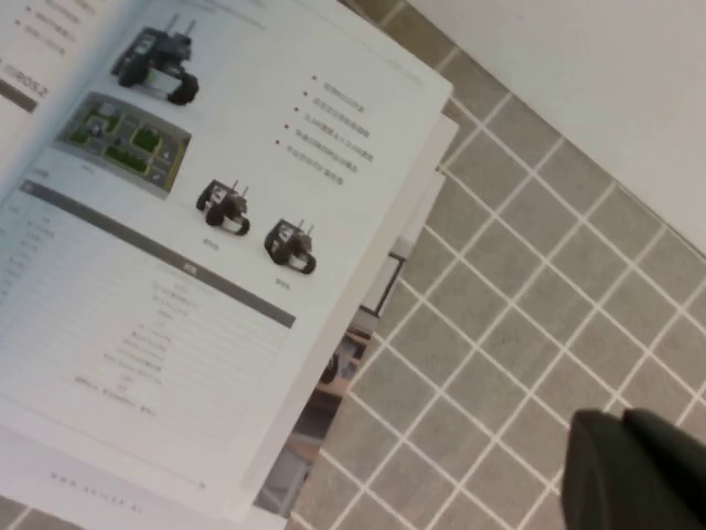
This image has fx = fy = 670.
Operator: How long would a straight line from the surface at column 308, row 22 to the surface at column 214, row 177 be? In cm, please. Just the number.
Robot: 10.1
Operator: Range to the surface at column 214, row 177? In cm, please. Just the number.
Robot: 35.7
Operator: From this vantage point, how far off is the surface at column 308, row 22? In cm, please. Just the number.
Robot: 37.1
